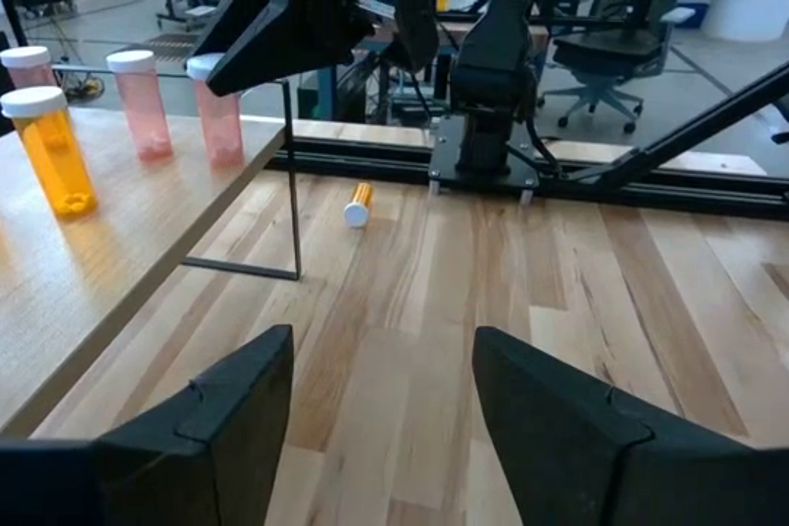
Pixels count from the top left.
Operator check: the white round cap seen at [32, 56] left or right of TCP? left
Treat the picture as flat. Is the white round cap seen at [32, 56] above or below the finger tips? above
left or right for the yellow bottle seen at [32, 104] left
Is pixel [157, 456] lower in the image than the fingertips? yes
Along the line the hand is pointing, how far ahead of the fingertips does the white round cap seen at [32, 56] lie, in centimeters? 22
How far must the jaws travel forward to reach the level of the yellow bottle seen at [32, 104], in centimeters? 13
